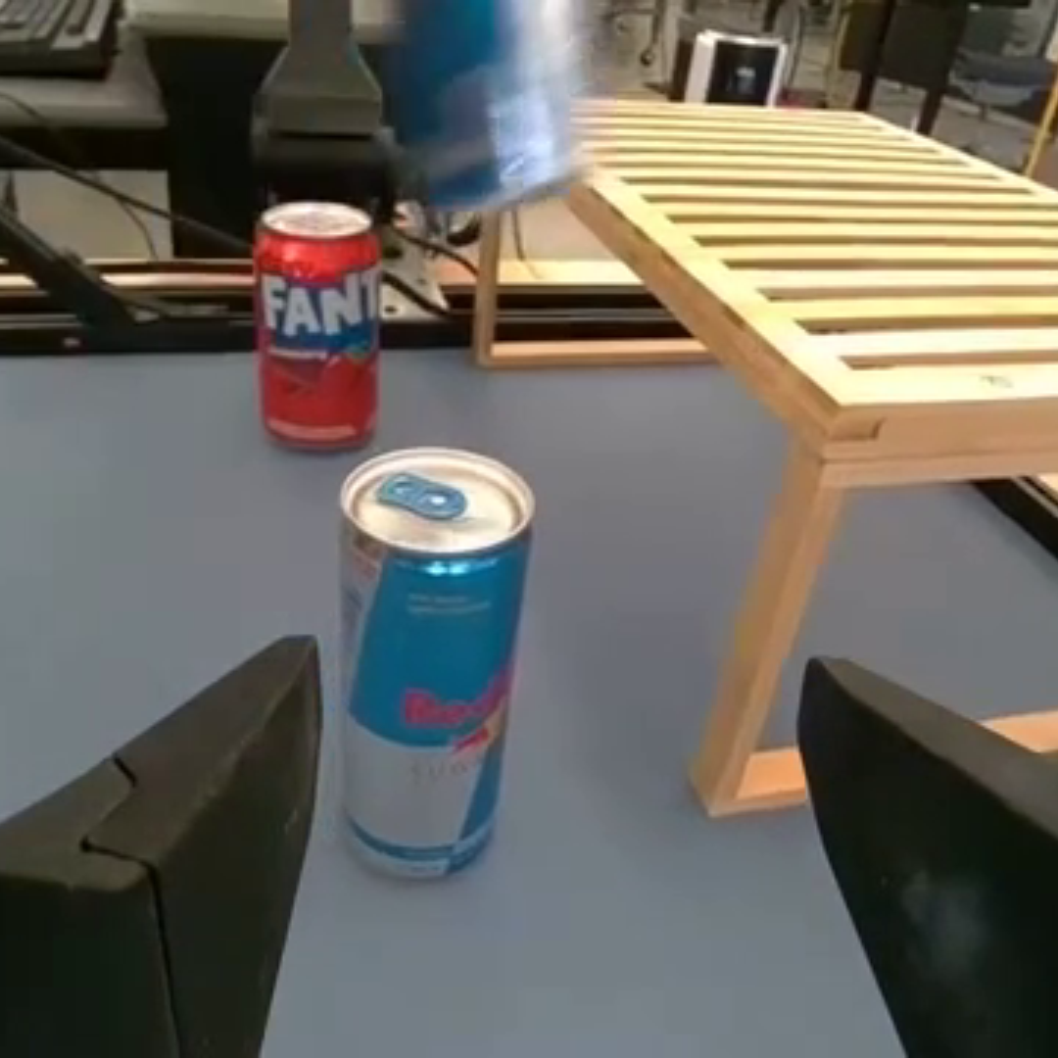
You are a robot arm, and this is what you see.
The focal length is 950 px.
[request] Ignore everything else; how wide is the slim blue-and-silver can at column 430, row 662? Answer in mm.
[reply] Approx. 49 mm.
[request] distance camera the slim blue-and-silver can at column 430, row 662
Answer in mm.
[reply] Approx. 257 mm.
